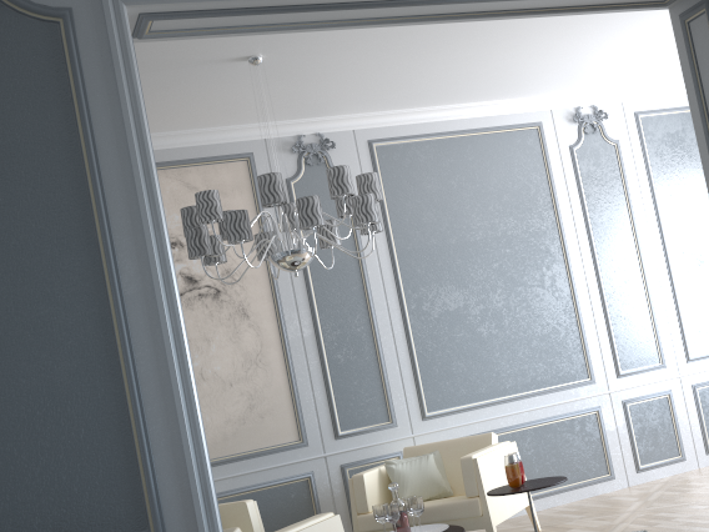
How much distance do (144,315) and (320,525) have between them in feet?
5.66

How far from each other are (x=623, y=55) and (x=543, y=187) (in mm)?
1112

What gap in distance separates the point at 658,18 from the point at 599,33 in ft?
1.10

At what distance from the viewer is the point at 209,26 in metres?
3.40

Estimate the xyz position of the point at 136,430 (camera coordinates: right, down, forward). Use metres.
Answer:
(-0.56, 0.43, 2.92)

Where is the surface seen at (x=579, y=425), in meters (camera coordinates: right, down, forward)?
(1.52, 1.07, 7.35)

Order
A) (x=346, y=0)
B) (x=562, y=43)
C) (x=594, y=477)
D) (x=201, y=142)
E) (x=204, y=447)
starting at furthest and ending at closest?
(x=594, y=477), (x=201, y=142), (x=562, y=43), (x=346, y=0), (x=204, y=447)

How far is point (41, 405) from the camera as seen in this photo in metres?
2.87

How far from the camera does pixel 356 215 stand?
5.30 m

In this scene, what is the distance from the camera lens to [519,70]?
678cm

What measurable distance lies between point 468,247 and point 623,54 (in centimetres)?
159

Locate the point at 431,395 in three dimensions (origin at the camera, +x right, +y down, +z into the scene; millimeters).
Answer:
(493, 829, 7067)

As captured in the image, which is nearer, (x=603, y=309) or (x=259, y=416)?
(x=259, y=416)

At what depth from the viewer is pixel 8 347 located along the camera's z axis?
2.87 metres

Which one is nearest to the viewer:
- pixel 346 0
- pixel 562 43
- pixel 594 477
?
pixel 346 0

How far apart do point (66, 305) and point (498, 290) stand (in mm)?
4720

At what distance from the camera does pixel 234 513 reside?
597 centimetres

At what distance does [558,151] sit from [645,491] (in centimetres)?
239

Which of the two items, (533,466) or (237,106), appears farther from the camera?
(533,466)

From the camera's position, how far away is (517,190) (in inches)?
295

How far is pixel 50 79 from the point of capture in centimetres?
301

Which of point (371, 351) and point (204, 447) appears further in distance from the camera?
point (371, 351)

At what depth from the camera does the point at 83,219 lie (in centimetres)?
298
